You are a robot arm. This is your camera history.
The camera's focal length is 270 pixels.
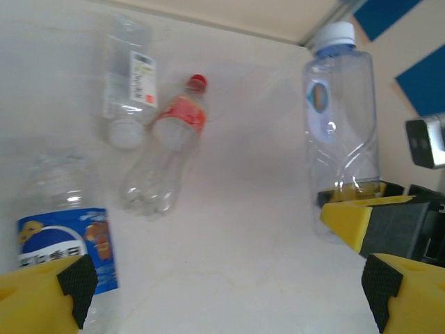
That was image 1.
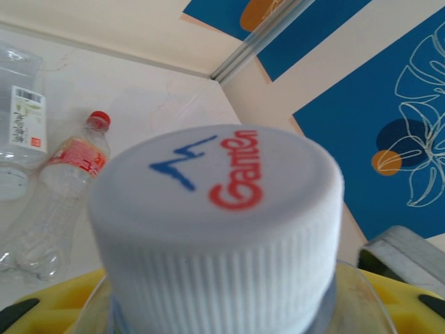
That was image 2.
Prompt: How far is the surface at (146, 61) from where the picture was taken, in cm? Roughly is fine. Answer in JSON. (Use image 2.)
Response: {"value_cm": 63}

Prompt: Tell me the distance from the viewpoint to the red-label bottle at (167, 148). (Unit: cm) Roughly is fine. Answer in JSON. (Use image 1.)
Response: {"value_cm": 38}

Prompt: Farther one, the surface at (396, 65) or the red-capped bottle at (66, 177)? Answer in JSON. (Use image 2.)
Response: {"value": "surface at (396, 65)"}

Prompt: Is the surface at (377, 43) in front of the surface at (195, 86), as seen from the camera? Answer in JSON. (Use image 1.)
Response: {"value": false}

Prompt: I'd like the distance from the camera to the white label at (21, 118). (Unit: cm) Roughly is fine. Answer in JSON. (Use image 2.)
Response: {"value_cm": 30}

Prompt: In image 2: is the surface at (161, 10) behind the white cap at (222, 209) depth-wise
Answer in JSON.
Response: {"value": true}

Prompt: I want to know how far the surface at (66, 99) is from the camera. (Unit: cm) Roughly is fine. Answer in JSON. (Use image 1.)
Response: {"value_cm": 34}

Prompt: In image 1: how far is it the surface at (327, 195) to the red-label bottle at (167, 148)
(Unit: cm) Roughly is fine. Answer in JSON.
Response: {"value_cm": 22}

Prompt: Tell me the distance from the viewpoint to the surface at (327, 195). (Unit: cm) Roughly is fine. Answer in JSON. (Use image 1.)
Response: {"value_cm": 24}

